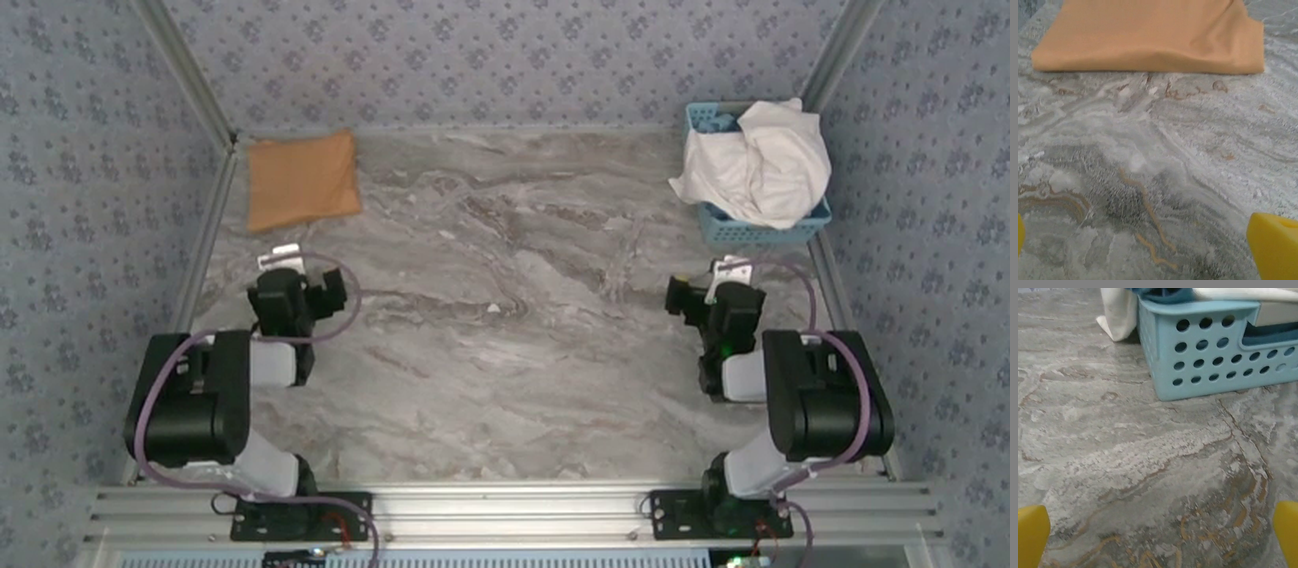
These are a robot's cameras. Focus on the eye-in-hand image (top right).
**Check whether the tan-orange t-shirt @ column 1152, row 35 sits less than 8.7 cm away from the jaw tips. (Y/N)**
N

